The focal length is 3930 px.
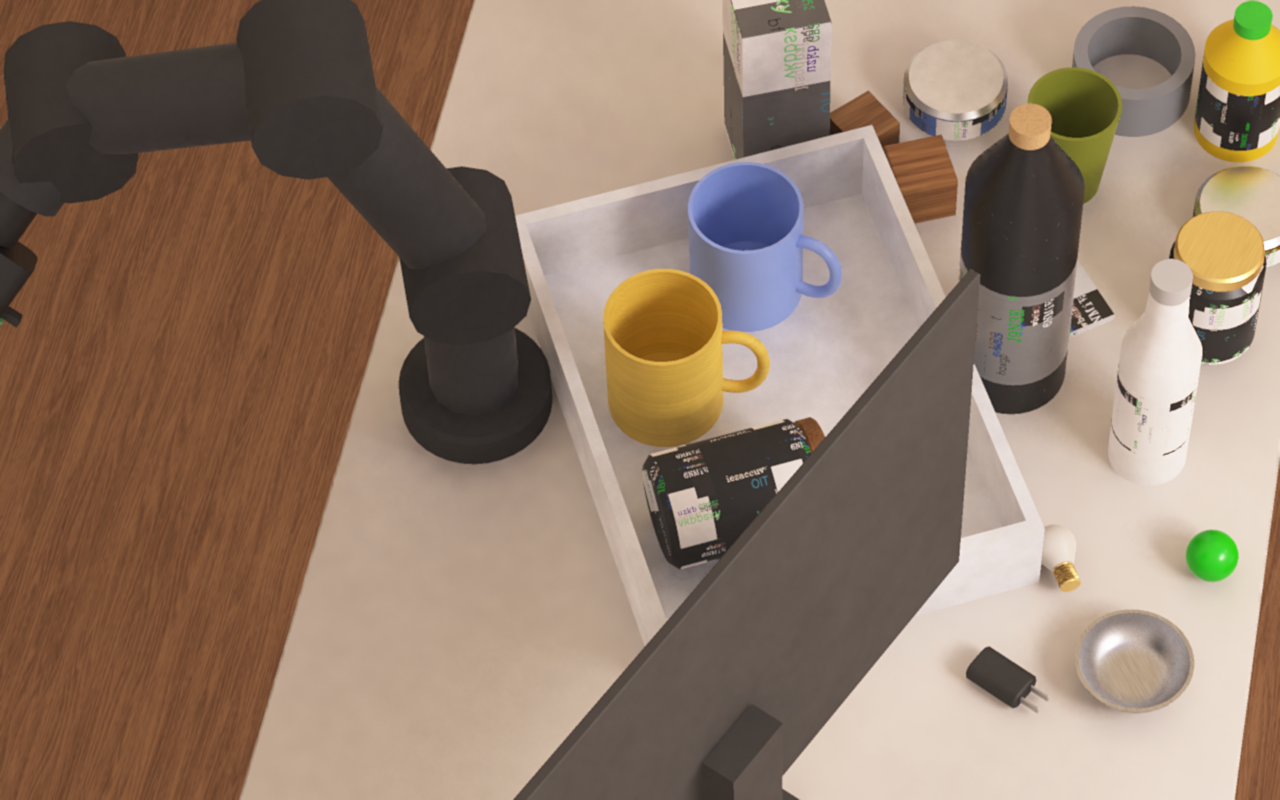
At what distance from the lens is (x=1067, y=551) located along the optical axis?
2.95 m

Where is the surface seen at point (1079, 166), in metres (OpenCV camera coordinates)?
(0.348, -0.185, 3.112)

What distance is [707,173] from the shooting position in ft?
10.18

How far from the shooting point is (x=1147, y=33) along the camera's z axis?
10.592 feet

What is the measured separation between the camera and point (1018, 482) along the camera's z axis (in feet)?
9.61

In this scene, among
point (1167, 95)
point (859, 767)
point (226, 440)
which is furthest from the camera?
point (226, 440)

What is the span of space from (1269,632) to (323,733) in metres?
1.38

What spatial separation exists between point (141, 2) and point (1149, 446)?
6.120 feet

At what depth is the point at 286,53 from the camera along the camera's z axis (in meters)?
2.68

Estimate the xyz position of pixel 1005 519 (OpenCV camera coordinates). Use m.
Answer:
(0.277, 0.090, 2.974)

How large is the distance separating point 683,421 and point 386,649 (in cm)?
29.0

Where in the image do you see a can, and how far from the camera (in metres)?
(955, 90), 3.194 metres

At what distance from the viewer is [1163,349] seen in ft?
9.46

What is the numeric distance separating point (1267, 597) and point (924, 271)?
1.09 meters

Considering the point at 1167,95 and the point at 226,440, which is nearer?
the point at 1167,95

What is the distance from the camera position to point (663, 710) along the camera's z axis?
2.45 meters

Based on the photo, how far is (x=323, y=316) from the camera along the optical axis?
423.5cm

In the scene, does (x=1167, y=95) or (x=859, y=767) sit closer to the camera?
(x=859, y=767)

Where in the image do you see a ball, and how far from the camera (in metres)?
[1212,555], 2.932 metres
